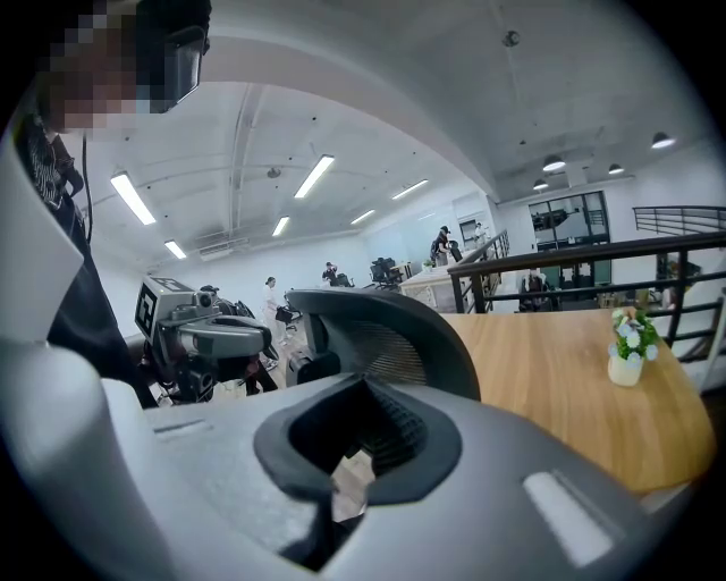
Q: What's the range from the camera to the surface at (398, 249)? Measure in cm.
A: Maybe 574.8 cm.
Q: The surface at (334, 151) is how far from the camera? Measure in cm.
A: 300.4 cm from the camera.
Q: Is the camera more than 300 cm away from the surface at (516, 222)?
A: yep
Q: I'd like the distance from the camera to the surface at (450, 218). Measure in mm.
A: The depth is 4761 mm.
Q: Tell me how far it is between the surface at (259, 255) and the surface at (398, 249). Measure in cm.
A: About 457.4 cm.
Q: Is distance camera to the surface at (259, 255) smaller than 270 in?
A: yep
